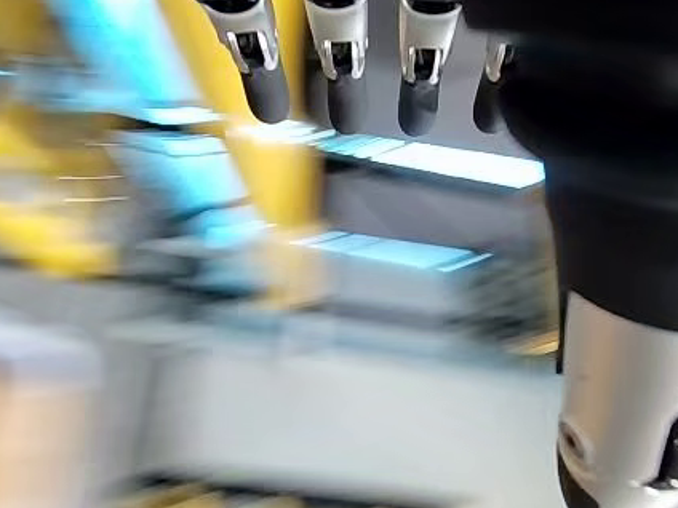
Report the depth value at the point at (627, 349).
3.2 in.
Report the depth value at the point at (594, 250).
2.9 in.
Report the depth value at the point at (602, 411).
3.9 in.
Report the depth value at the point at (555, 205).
3.0 in.
